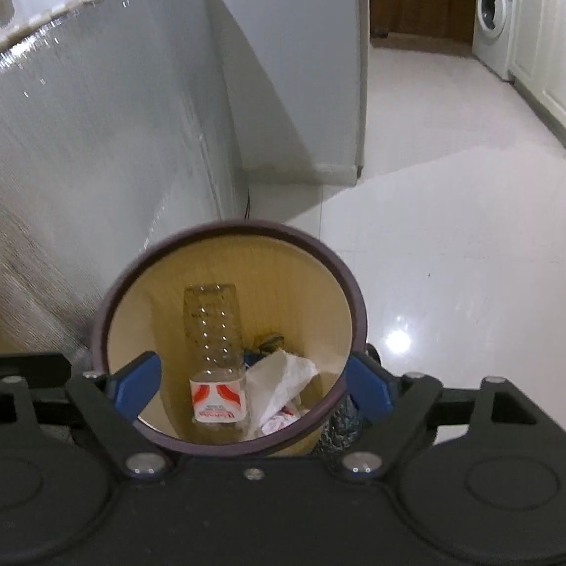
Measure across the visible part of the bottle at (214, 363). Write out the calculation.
True size ≈ 5.7 cm
Edges: (193, 366), (243, 361)
Size in the image = √((243 - 193)² + (366 - 361)²) = 50 px
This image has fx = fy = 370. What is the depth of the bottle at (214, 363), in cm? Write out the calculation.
Distance from the camera = focal length × true size / size in the image = 370 × 5.7 / 50 = 42.2 cm
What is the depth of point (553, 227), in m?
0.971
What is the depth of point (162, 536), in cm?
3.9
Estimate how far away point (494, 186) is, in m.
1.128
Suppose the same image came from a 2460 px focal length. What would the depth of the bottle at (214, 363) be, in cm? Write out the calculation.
Distance from the camera = focal length × true size / size in the image = 2460 × 5.7 / 50 = 280.4 cm
